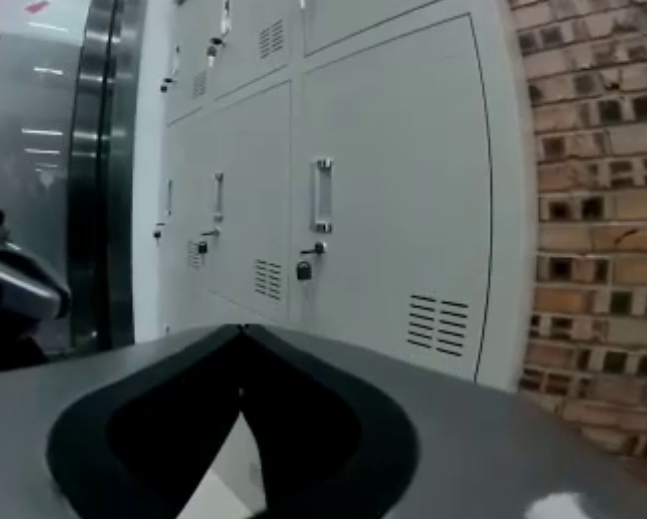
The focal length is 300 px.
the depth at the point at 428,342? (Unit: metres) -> 0.371
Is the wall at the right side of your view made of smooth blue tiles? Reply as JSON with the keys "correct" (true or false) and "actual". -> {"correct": false, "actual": "a wall with a brick pattern in tan and brown tones"}
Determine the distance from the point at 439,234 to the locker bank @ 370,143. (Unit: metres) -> 0.143
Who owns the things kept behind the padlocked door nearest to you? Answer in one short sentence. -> I can't tell from the photo who owns whatever is inside.
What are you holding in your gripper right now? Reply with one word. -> Nothing
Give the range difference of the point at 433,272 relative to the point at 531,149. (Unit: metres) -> 0.080
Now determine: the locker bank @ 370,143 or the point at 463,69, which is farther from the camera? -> locker bank @ 370,143
